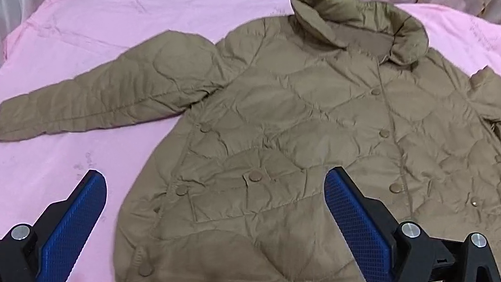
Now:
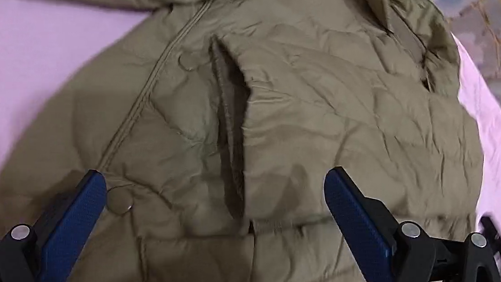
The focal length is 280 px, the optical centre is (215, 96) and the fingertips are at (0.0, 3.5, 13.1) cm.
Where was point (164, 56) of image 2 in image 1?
[192, 130]
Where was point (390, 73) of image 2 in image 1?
[346, 76]
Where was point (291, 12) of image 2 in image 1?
[259, 78]
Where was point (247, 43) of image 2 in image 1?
[229, 107]
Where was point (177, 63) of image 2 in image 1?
[199, 130]
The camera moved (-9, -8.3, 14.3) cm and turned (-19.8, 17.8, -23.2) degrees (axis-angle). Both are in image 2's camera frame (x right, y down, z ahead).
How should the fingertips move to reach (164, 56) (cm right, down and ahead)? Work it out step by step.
In image 1: (192, 130)
Lens distortion: small
Corrected for the turn = (192, 130) rotated by (19.8, -17.8, 23.2) degrees = (107, 0)
Disparity in x = 107 - 164 = -57 px
Pixels from centre = 107 - 215 = -108 px
Depth = (focal length * move right - pixels from centre * move ahead) / disparity = (280 * (-9) - (-108) * 14.3) / (-57) = (-2520 - (-1544.4)) / (-57) = -975.6 / (-57) = 17.1 cm
Right of the camera = (x - centre x) * depth / focal length = (164 - 215) * 17.1 / 280 = -3.1 cm
Down from the camera = (y - centre y) * depth / focal length = (56 - 96) * 17.1 / 280 = -2.4 cm
Offset = (right, down, depth) - fingertips = (-3.1, -2.4, 17.1) - (0.0, 3.5, 13.1) = (-3.1, -5.9, 4.0) cm
Would the fingertips close on that exact spot? no
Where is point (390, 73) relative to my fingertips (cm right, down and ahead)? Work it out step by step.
In image 1: (346, 76)
Lens distortion: too large to triangulate
Depth by eye ≈ 25.3 cm
Right of the camera ≈ 18.5 cm
Down from the camera ≈ -2.4 cm
Offset = (right, down, depth) - fingertips = (18.5, -2.4, 25.3) - (0.0, 3.5, 13.1) = (18.5, -5.9, 12.2) cm
Would the fingertips close on that exact spot? no
